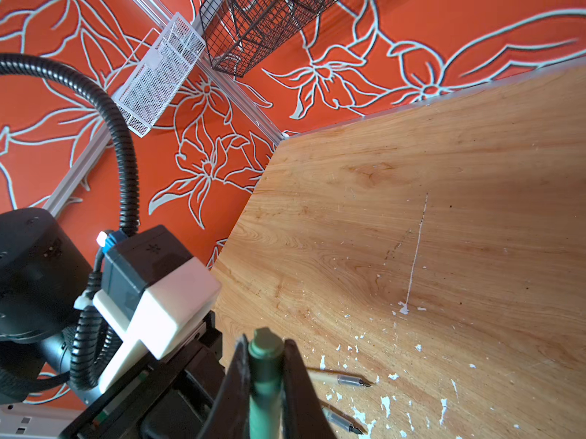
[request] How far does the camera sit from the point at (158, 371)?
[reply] about 5.6 inches
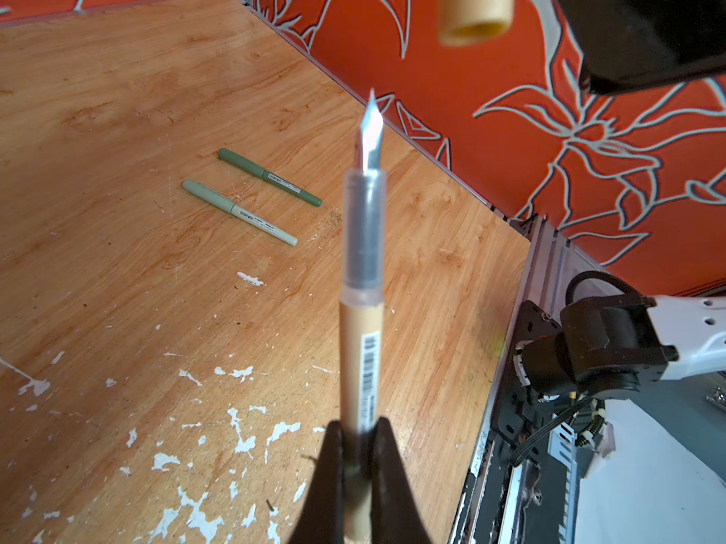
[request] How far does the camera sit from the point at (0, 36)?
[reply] about 13.1 inches
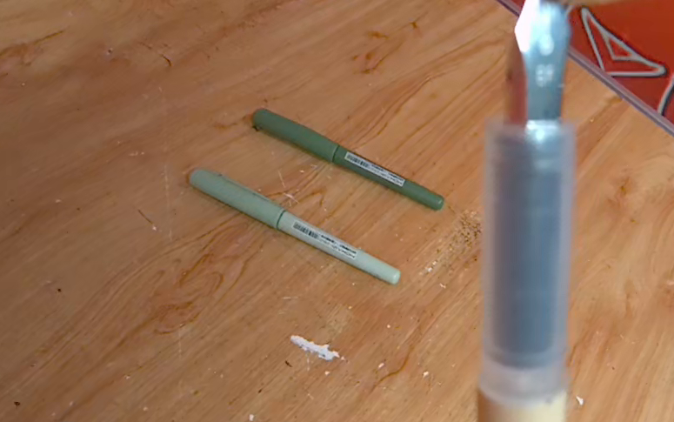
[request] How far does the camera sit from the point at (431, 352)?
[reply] about 14.0 inches
